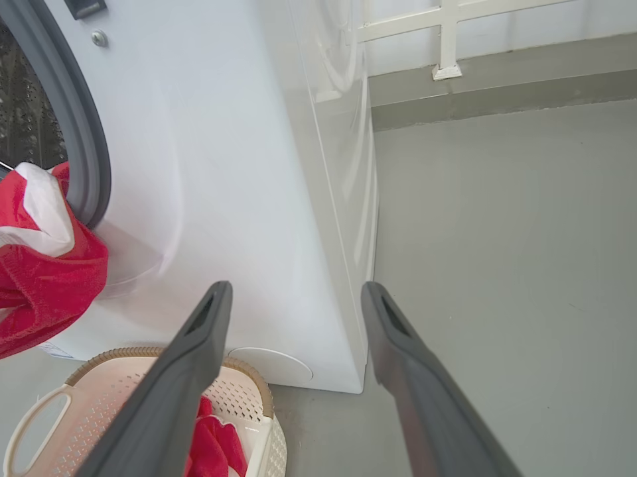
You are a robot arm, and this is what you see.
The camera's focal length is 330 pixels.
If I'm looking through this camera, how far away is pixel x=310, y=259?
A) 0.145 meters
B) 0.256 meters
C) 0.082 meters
B
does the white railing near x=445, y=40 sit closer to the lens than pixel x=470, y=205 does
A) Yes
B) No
B
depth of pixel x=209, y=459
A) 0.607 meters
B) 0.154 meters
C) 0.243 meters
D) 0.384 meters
D
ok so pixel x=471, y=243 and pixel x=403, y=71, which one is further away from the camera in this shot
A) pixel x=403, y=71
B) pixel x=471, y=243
A
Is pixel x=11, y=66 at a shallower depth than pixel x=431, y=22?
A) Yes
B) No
A
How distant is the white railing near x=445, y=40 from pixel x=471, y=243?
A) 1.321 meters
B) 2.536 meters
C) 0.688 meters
C
